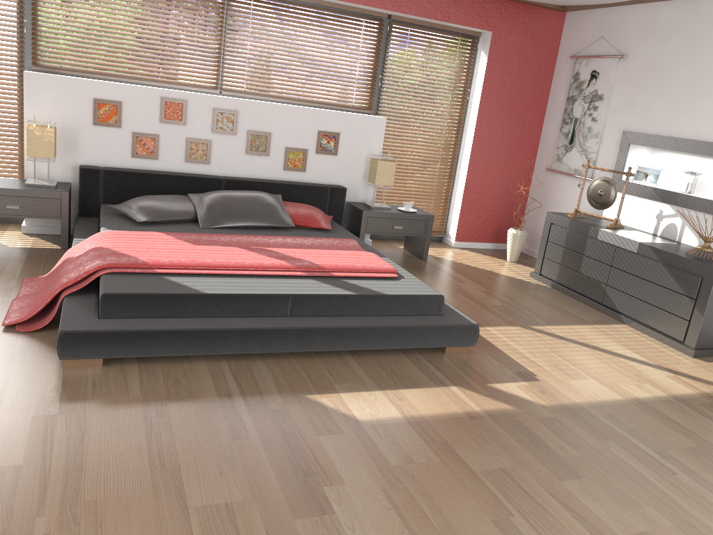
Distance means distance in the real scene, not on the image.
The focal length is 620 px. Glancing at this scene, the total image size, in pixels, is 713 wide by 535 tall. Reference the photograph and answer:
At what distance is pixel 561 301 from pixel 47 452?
12.8ft

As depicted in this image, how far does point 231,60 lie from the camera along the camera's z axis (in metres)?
5.20

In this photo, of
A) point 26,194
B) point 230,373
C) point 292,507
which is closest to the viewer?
point 292,507

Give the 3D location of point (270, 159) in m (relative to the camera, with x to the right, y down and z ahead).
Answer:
(-0.74, -0.92, 5.30)

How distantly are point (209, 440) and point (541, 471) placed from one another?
4.32 feet

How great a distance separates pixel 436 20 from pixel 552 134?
64.9 inches

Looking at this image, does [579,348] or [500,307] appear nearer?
[579,348]

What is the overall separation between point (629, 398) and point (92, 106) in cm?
418

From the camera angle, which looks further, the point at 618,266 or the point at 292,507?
the point at 618,266

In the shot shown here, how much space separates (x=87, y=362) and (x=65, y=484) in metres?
0.87

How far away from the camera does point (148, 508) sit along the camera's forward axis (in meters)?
1.96

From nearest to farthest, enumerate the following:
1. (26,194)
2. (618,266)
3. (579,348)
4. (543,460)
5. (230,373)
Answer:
(543,460), (230,373), (579,348), (26,194), (618,266)

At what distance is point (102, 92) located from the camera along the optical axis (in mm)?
4671

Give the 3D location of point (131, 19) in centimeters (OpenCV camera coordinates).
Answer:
(-177, -195, 485)

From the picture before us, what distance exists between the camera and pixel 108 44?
484cm

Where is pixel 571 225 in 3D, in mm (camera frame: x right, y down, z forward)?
(1783, -350, 5125)

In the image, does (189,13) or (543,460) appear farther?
(189,13)

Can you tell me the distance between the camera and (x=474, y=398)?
303 cm

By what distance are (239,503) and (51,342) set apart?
1.52m

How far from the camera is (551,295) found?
5.05 metres

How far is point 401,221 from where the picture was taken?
5435 mm

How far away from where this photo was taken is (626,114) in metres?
5.33

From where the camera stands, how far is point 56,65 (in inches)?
187
